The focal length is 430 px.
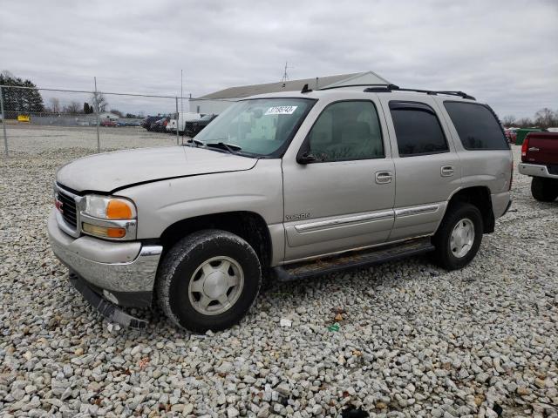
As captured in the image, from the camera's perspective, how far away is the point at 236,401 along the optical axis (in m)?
2.55

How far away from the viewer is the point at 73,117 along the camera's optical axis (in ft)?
52.5

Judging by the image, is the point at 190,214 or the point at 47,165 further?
the point at 47,165

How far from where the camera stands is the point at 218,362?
114 inches

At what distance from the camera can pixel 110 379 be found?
8.84 feet

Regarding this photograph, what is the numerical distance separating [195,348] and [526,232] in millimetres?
5666

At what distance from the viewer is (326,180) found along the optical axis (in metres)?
3.50

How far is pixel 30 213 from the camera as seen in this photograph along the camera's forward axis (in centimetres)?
638

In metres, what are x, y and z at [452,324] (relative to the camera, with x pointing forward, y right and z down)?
(3.56, 1.45, 0.96)

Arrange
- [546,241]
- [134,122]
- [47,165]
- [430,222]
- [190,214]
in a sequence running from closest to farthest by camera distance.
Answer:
[190,214]
[430,222]
[546,241]
[47,165]
[134,122]

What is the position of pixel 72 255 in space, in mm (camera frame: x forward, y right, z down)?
(2963, -1435, 325)

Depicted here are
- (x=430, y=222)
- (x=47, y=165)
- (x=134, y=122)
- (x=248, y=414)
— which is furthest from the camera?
(x=134, y=122)

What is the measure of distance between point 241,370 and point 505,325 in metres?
2.29

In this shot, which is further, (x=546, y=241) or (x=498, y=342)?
(x=546, y=241)

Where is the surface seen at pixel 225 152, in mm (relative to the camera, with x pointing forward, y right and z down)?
(3613, -455, -477)

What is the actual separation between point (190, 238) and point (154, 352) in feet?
2.75

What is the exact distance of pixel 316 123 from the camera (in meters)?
3.56

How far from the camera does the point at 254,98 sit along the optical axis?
4.39 meters

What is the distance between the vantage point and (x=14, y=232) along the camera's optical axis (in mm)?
5402

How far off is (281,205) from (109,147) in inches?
602

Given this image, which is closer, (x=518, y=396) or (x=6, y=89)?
(x=518, y=396)

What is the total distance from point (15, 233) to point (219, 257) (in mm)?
3690

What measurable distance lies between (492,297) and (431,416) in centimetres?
203
